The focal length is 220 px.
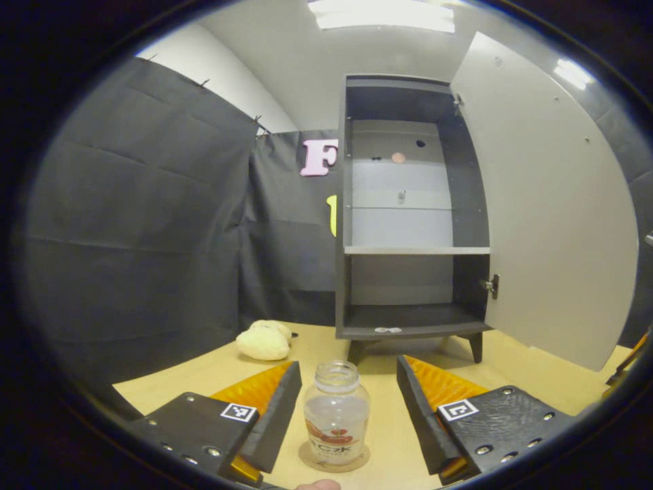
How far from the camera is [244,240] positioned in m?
1.110

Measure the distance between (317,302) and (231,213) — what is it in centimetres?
68.9

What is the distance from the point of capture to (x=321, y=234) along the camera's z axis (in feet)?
3.542

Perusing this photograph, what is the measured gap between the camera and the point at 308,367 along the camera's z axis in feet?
1.605

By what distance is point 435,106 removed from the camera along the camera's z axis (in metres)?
0.570

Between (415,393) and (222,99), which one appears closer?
(415,393)

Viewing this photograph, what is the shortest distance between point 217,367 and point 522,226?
0.756 m

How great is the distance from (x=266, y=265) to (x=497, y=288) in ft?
3.239

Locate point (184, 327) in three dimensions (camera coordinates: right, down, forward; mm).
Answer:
(-639, 410, 753)

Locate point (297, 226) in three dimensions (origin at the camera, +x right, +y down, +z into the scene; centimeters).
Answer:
(-14.8, -10.4, 109.8)

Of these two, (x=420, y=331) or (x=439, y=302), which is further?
(x=439, y=302)

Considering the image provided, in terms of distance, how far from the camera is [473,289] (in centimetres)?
47.5

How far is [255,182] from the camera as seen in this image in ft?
3.833

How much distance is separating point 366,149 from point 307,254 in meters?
0.614

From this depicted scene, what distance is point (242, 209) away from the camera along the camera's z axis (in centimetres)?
114.4

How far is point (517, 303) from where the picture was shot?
27.7 cm

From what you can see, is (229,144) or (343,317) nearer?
(343,317)
